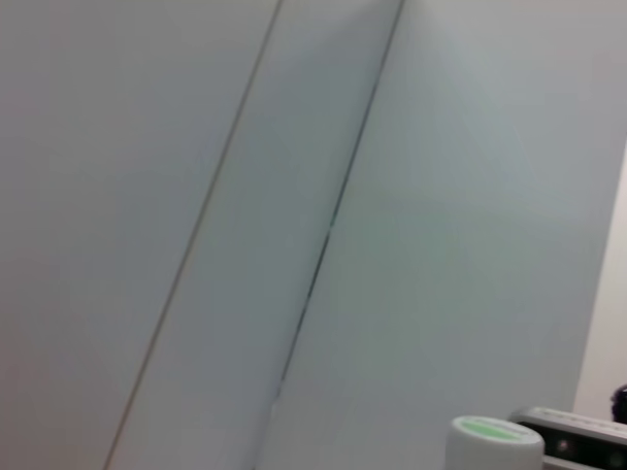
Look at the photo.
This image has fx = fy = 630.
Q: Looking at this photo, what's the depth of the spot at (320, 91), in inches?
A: I'd say 32.4 inches.
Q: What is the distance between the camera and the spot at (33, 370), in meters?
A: Maybe 0.458 meters.
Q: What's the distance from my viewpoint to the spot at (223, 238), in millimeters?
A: Around 657 millimeters.
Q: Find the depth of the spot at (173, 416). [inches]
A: Estimated at 25.5 inches.
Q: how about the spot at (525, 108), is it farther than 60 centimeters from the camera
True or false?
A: true
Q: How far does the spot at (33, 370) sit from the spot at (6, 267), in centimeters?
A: Best guess: 8.6 centimeters.
